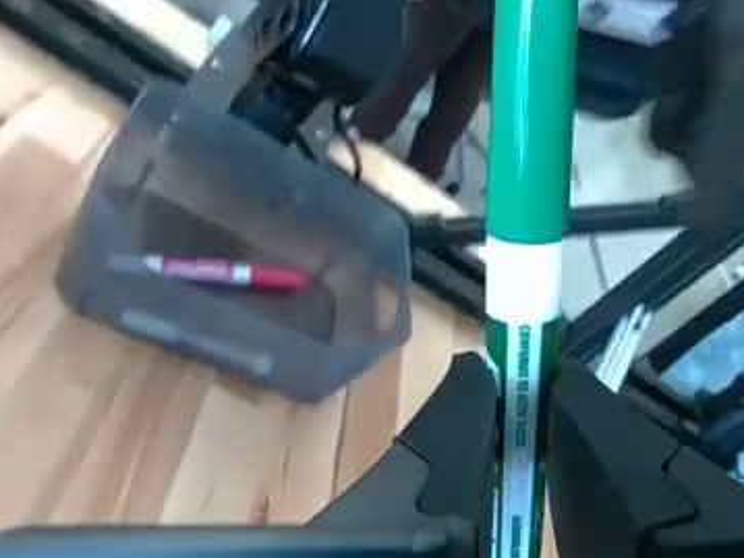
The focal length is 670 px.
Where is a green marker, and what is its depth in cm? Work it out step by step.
Location: (533, 158)
Opposite edges: (489, 269), (561, 272)
Size in pixels = sqrt((561 - 489)^2 + (272 - 269)^2) = 72 px
Actual size: about 1.0 cm
Depth = focal length * actual size / size in pixels = 670 * 1.0 / 72 = 9.3 cm
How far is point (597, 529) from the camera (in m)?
0.072
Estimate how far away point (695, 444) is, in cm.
77.2
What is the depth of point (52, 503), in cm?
29.9
